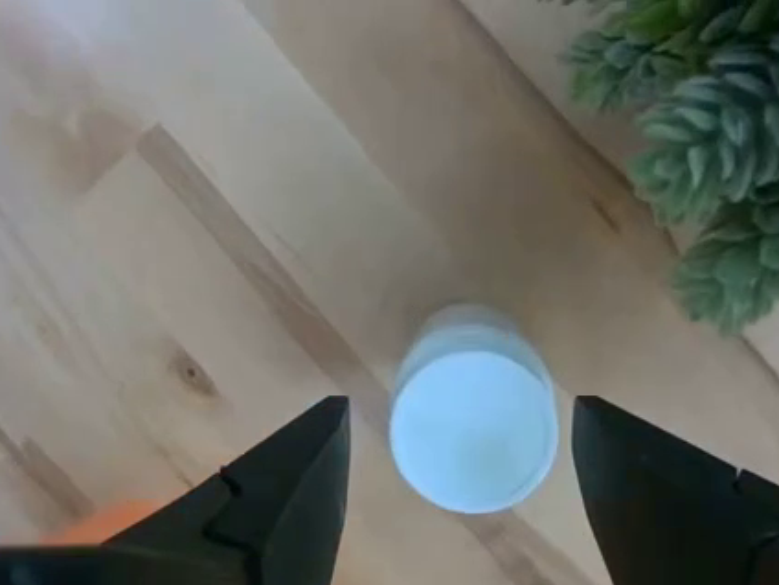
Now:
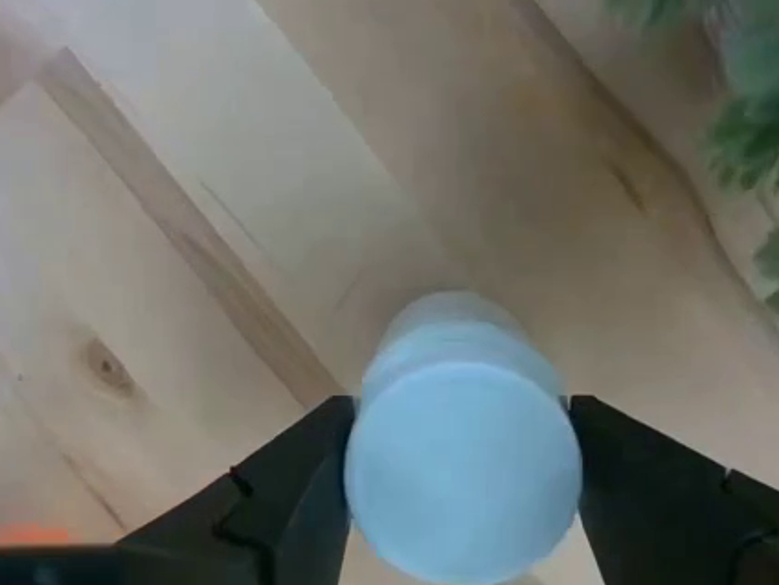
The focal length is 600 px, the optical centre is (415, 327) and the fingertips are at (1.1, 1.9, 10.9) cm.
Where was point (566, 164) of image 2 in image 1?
[551, 196]
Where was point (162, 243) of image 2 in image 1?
[235, 275]
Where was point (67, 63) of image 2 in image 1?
[160, 137]
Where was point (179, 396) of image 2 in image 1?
[249, 395]
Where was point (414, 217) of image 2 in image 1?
[431, 243]
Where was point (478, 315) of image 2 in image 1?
[484, 322]
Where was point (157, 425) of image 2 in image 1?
[233, 418]
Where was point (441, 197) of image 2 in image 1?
[453, 226]
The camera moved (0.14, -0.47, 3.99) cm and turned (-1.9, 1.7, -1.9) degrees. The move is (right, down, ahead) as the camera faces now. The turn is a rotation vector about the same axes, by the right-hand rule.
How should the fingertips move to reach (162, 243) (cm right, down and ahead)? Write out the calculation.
Match in image 1: (235, 275)
Lens distortion: small
Corrected for the turn = (235, 275) rotated by (1.9, -1.7, 1.9) degrees = (217, 248)
Shift in x = 217 - 162 = 55 px
Pixels from centre = 217 - 415 = -198 px
Depth = (focal length * move right - pixels from centre * move ahead) / shift = (600 * 0.14 - (-198) * 3.99) / 55 = (84 - (-790.02)) / 55 = 874.02 / 55 = 15.9 cm
Right of the camera = (x - centre x) * depth / focal length = (162 - 415) * 15.9 / 600 = -6.7 cm
Down from the camera = (y - centre y) * depth / focal length = (243 - 327) * 15.9 / 600 = -2.2 cm
From the fingertips = (right, down, depth) - fingertips = (-6.7, -2.2, 15.9) - (1.1, 1.9, 10.9) = (-7.8, -4.1, 5.0) cm
Between the fingers? no
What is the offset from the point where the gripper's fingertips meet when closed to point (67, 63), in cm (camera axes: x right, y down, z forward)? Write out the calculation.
Match in image 1: (160, 137)
Lens distortion: small
Corrected for the turn = (160, 137) rotated by (1.9, -1.7, 1.9) degrees = (143, 103)
Shift in x = 143 - 67 = 76 px
Pixels from centre = 143 - 415 = -272 px
Depth = (focal length * move right - pixels from centre * move ahead) / shift = (600 * 0.14 - (-272) * 3.99) / 76 = (84 - (-1085.28)) / 76 = 1169.28 / 76 = 15.4 cm
Right of the camera ~ -9.1 cm
Down from the camera ~ -6.9 cm
From the fingertips = (right, down, depth) - fingertips = (-9.1, -6.9, 15.4) - (1.1, 1.9, 10.9) = (-10.2, -8.8, 4.5) cm
Between the fingers? no
